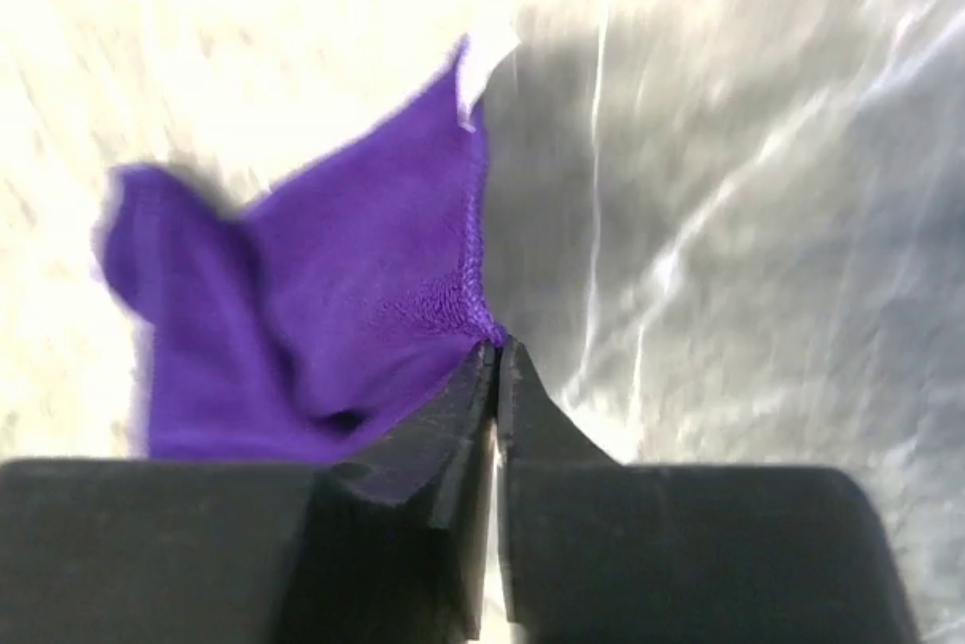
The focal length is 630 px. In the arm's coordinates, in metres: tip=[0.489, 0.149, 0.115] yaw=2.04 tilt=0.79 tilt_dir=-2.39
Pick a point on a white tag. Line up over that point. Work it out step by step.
White tag: at (489, 43)
Spot straight below the gripper: (579, 297)
Gap right in the picture ≈ -0.034 m
Gap up in the picture ≈ 0.096 m
Picture right, in the arm's axes = (cos(yaw), sin(yaw)) = (cos(2.04), sin(2.04)) = (-0.452, 0.892)
Picture up, in the arm's axes = (-sin(yaw), cos(yaw)) = (-0.892, -0.452)
Move = gap right × picture right + gap up × picture up = -0.034 × (-0.452, 0.892) + 0.096 × (-0.892, -0.452) = (-0.070, -0.074) m
Target = tip + move = (0.489, 0.149) + (-0.070, -0.074) = (0.419, 0.075) m
Length of the move = √((-0.070)² + (-0.074)²) = 0.102 m
Lined up already (within 0.02 m)? 0.102 ≥ 0.02, so no
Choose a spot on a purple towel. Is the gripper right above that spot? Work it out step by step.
Purple towel: at (309, 316)
Spot straight below the gripper: (579, 297)
Gap right in the picture ≈ -0.110 m
Gap up in the picture ≈ -0.009 m
Picture right, in the arm's axes = (cos(yaw), sin(yaw)) = (cos(2.04), sin(2.04)) = (-0.452, 0.892)
Picture up, in the arm's axes = (-sin(yaw), cos(yaw)) = (-0.892, -0.452)
Move = gap right × picture right + gap up × picture up = -0.110 × (-0.452, 0.892) + (-0.009) × (-0.892, -0.452) = (0.058, -0.094) m
Target = tip + move = (0.489, 0.149) + (0.058, -0.094) = (0.547, 0.055) m
Length of the move = √(0.058² + (-0.094)²) = 0.110 m
Lined up (within 0.02 m)? 0.110 ≥ 0.02, so no
